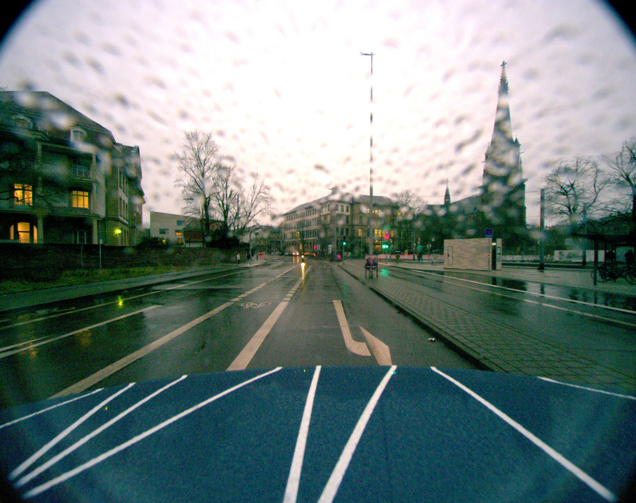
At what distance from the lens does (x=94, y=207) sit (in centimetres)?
2804

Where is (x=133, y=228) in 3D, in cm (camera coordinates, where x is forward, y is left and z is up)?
(4111, 3422, 466)

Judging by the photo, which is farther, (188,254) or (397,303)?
(188,254)

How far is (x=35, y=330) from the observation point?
533 centimetres

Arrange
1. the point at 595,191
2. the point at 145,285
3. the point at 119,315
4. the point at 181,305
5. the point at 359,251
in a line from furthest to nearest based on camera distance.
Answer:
the point at 359,251, the point at 595,191, the point at 145,285, the point at 181,305, the point at 119,315

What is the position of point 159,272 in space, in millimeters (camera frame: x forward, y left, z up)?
(17323, 12422, -1457)

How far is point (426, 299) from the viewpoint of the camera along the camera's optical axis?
712 centimetres

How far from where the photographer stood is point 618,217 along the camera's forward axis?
38.3m

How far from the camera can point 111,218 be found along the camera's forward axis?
102ft

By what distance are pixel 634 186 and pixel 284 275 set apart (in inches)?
2317

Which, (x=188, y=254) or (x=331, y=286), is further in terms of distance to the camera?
(x=188, y=254)

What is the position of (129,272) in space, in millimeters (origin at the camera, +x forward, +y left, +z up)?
(15939, 13548, -1279)

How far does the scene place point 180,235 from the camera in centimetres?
7965

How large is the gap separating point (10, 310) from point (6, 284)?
5.60m

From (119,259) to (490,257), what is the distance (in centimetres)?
3442

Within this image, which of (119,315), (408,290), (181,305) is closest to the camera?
(119,315)

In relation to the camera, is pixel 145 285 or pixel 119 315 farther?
pixel 145 285

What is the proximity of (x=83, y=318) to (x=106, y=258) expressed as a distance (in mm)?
20907

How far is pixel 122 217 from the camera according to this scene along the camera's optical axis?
3467cm

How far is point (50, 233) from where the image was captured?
91.6 feet

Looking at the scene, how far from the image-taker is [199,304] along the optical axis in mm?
7763

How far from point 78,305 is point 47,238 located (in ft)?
105

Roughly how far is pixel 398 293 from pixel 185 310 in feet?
23.4
